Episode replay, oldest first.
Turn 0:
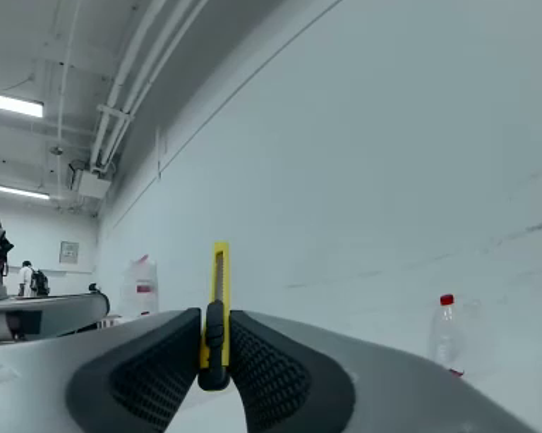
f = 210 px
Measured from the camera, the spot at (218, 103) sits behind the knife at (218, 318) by 113 cm.
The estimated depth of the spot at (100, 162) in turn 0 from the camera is 224 cm.
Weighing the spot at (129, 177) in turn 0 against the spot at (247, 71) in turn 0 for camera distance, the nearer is the spot at (247, 71) in turn 0.
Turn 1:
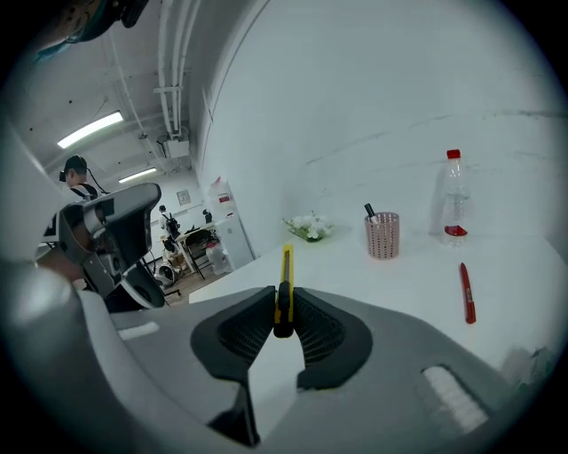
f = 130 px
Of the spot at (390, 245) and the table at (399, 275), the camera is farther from the spot at (390, 245).
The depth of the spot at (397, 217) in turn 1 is 26 cm.
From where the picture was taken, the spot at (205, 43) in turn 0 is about 151 cm away.
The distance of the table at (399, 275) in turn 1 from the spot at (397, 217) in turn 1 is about 13 cm.
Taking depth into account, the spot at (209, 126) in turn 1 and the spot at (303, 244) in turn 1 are 198 cm apart.
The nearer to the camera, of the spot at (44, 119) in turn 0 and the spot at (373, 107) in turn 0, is the spot at (373, 107) in turn 0.
